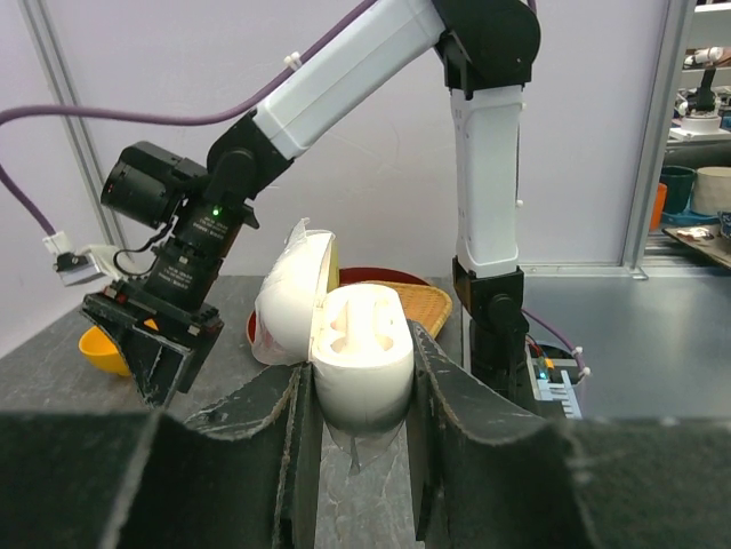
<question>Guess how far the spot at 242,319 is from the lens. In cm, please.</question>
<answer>73.8 cm</answer>
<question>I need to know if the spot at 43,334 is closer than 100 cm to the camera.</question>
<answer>Yes</answer>
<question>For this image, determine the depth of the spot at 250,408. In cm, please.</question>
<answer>8.0 cm</answer>
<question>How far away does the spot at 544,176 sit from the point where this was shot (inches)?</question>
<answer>29.8 in</answer>
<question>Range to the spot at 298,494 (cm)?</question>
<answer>8.2 cm</answer>
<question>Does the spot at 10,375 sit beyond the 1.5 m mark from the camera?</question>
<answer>No</answer>
